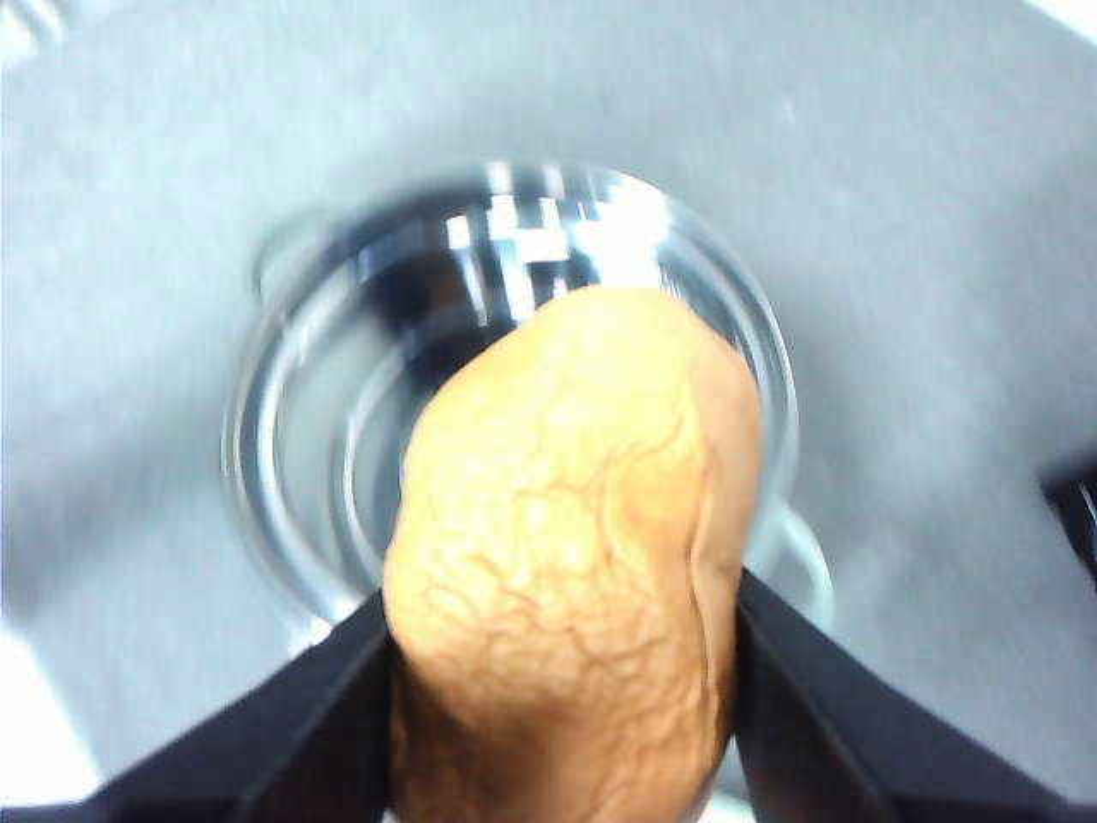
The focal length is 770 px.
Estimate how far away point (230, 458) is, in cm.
32.6
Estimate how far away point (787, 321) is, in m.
0.475
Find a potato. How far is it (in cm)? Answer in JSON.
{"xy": [566, 558], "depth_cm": 8.6}
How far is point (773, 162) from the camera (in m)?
0.518
